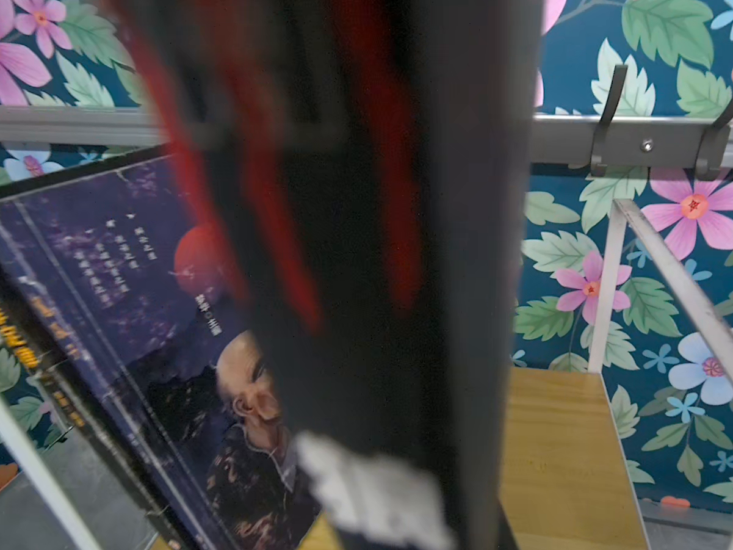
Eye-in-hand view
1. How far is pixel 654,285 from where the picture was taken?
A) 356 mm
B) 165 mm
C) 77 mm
A)
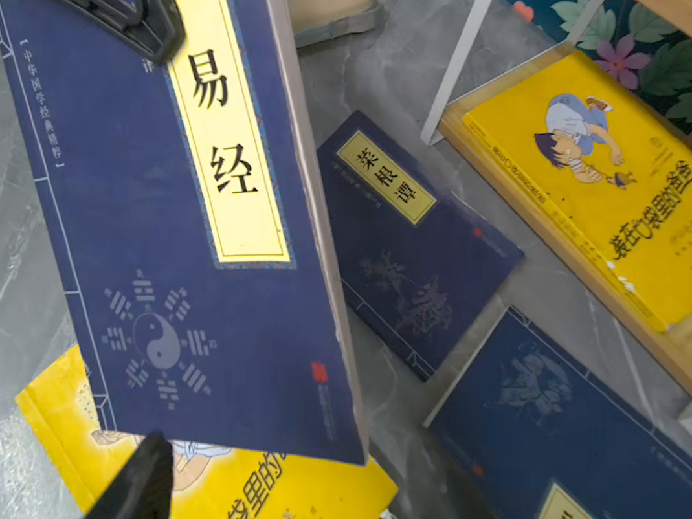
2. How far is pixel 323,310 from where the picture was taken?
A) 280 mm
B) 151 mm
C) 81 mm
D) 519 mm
B)
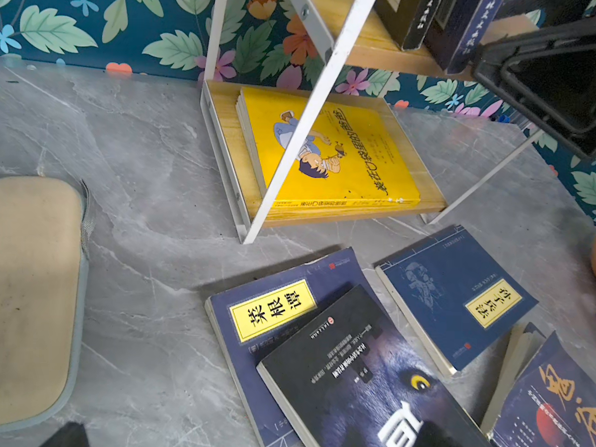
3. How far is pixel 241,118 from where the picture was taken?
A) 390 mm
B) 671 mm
A)
